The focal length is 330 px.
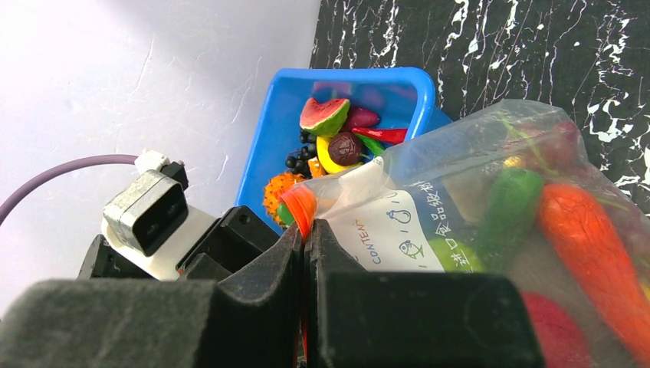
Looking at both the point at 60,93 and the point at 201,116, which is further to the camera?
the point at 201,116

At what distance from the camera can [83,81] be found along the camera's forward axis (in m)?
0.561

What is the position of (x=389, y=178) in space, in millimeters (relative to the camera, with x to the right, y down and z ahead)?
(38, -5, 195)

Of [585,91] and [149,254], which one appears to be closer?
[149,254]

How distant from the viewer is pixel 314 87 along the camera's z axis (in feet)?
1.778

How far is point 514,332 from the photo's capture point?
1.20 inches

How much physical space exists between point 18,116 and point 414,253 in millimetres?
651

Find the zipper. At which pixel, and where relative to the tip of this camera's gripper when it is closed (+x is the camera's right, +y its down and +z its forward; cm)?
[301, 208], offset (-0.2, -0.8, -0.9)

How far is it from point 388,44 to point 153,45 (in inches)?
17.06

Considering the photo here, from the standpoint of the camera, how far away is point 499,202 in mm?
220

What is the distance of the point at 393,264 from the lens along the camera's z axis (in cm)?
16.5

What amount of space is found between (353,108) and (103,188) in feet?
1.521

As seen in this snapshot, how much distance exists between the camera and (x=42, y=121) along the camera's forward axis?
1.756 ft

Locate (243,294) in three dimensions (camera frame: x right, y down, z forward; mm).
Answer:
(-17, 23, 70)

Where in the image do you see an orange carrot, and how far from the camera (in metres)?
(590, 245), 0.228 metres

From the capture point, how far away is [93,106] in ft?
1.878

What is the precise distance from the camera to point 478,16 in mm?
431

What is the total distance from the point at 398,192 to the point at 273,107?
48.0 cm
